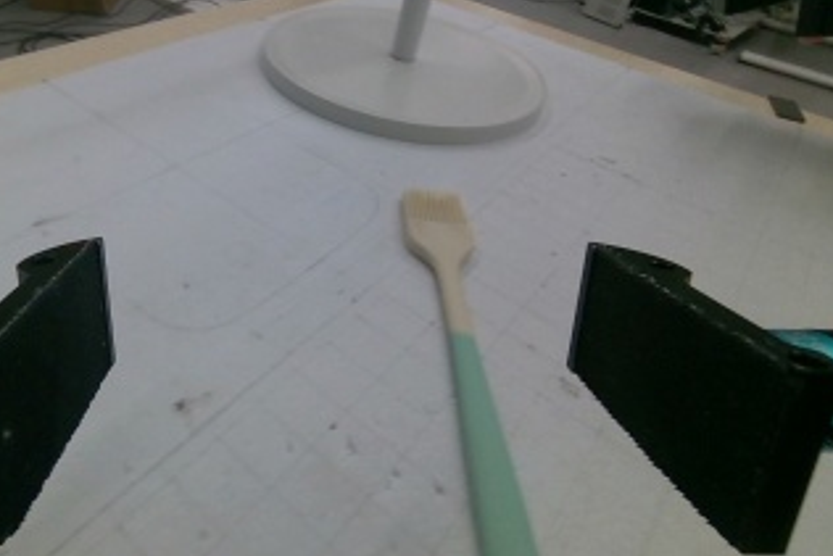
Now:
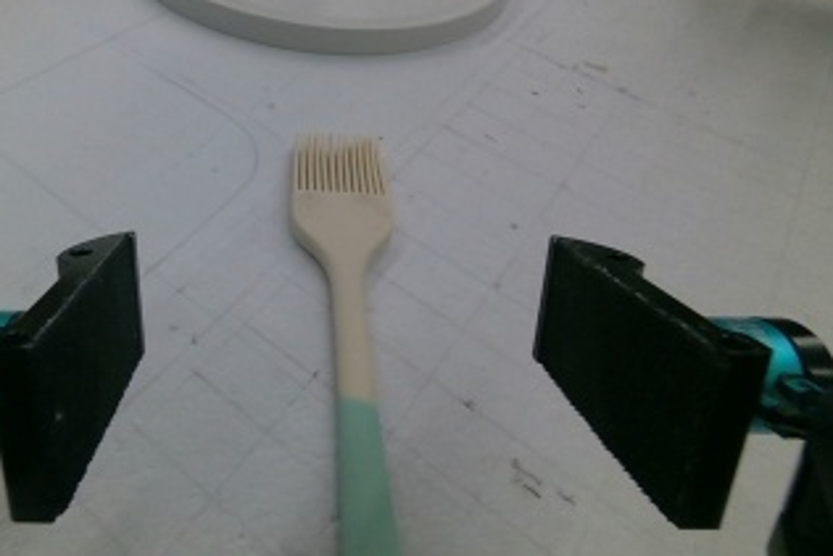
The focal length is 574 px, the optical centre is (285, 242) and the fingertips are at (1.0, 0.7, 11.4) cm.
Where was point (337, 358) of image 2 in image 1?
[446, 314]
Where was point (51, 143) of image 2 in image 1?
[242, 186]
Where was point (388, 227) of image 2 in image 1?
[470, 246]
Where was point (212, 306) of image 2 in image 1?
[362, 282]
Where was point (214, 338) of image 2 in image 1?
[366, 300]
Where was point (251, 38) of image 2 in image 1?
[361, 128]
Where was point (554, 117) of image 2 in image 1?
[578, 190]
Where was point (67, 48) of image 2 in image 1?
[239, 129]
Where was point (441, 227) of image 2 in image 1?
[505, 249]
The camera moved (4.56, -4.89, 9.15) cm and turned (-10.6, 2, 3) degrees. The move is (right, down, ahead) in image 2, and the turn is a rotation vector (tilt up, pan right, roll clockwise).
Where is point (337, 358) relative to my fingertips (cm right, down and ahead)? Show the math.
Match in image 1: (446, 314)
Lens distortion: small
With the camera's turn undone = (446, 314) rotated by (10.6, -2, -3) degrees = (425, 199)
Disparity in y = 199 - 358 = -159 px
Pixels from centre = 199 - 242 = -43 px
Depth = (focal length * move down - pixels from centre * move ahead) / disparity = (574 * (-4.89) - (-43) * 9.15) / (-159) = (-2806.86 - (-393.45)) / (-159) = -2413.41 / (-159) = 15.2 cm
Right of the camera = (x - centre x) * depth / focal length = (337 - 285) * 15.2 / 574 = 1.4 cm
Down from the camera = (y - centre y) * depth / focal length = (358 - 242) * 15.2 / 574 = 3.1 cm
From the fingertips = (right, down, depth) - fingertips = (1.4, 3.1, 15.2) - (1.0, 0.7, 11.4) = (0.4, 2.4, 3.8) cm
If I closed now, would that point be between the fingertips? no
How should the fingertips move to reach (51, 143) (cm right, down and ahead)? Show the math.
Match in image 1: (242, 186)
Lens distortion: small
With the camera's turn undone = (242, 186) rotated by (10.6, -2, -3) degrees = (214, 78)
Disparity in x = 214 - 51 = 163 px
Pixels from centre = 214 - 285 = -71 px
Depth = (focal length * move right - pixels from centre * move ahead) / disparity = (574 * 4.56 - (-71) * 9.15) / 163 = (2617.44 - (-649.65)) / 163 = 3267.09 / 163 = 20.0 cm
Right of the camera = (x - centre x) * depth / focal length = (51 - 285) * 20.0 / 574 = -8.2 cm
Down from the camera = (y - centre y) * depth / focal length = (143 - 242) * 20.0 / 574 = -3.4 cm
From the fingertips = (right, down, depth) - fingertips = (-8.2, -3.4, 20.0) - (1.0, 0.7, 11.4) = (-9.2, -4.1, 8.6) cm
If I closed now, would that point be between the fingertips? no
